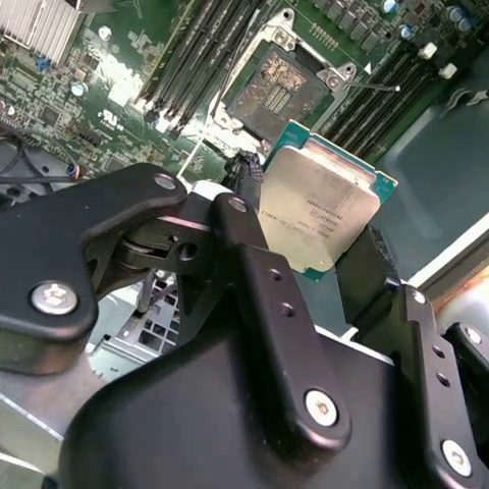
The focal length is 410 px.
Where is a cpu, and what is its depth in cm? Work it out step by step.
Pixel: (327, 204)
Endpoints: (264, 176), (359, 233)
Size in pixels = sqrt((359 - 264)^2 + (233 - 176)^2) = 111 px
Real size ≈ 4.3 cm
Depth = focal length * real size / size in pixels = 410 * 4.3 / 111 = 15.9 cm
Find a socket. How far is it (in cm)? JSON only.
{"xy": [269, 91], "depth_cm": 29.0}
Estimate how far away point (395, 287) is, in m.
0.129
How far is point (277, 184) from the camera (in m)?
0.144
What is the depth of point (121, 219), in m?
0.090
